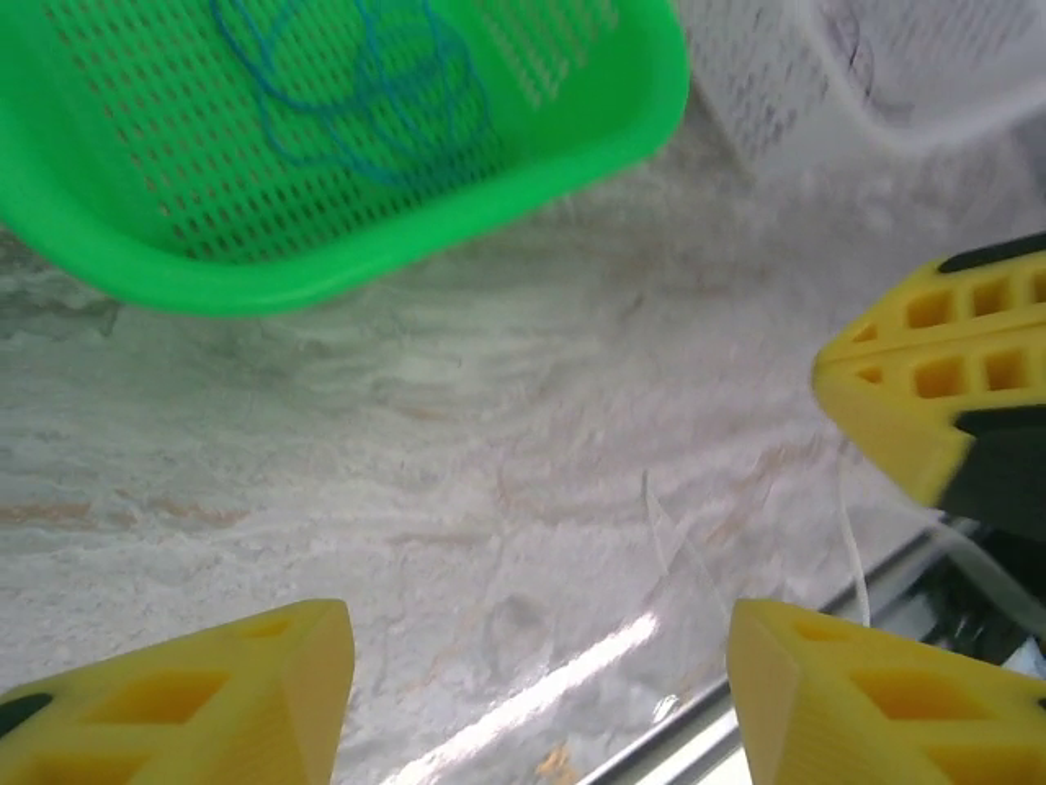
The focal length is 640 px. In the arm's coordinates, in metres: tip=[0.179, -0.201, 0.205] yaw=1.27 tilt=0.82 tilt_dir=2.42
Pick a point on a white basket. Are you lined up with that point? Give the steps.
White basket: at (808, 82)
Where the gripper would land if it went straight down: (353, 601)
Gap right in the picture ~ 0.195 m
Gap up in the picture ~ 0.252 m
Picture right, in the arm's axes = (cos(yaw), sin(yaw)) = (cos(1.27), sin(1.27)) = (0.296, 0.955)
Picture up, in the arm's axes = (-sin(yaw), cos(yaw)) = (-0.955, 0.296)
Move = gap right * picture right + gap up * picture up = 0.195 * (0.296, 0.955) + 0.252 * (-0.955, 0.296) = (-0.183, 0.261) m
New position = tip + move = (0.179, -0.201) + (-0.183, 0.261) = (-0.004, 0.060) m
Length of the move = sqrt((-0.183)**2 + 0.261**2) = 0.319 m
Lined up (within 0.02 m)? 0.319 >= 0.02, so no
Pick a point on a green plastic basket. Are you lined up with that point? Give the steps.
Green plastic basket: at (143, 180)
Where the gripper would land if it went straight down: (353, 601)
Gap right in the picture ~ -0.100 m
Gap up in the picture ~ 0.167 m
Picture right, in the arm's axes = (cos(yaw), sin(yaw)) = (cos(1.27), sin(1.27)) = (0.296, 0.955)
Picture up, in the arm's axes = (-sin(yaw), cos(yaw)) = (-0.955, 0.296)
Move = gap right * picture right + gap up * picture up = -0.100 * (0.296, 0.955) + 0.167 * (-0.955, 0.296) = (-0.189, -0.046) m
New position = tip + move = (0.179, -0.201) + (-0.189, -0.046) = (-0.010, -0.247) m
Length of the move = sqrt((-0.189)**2 + (-0.046)**2) = 0.195 m
Lined up (within 0.02 m)? 0.195 >= 0.02, so no
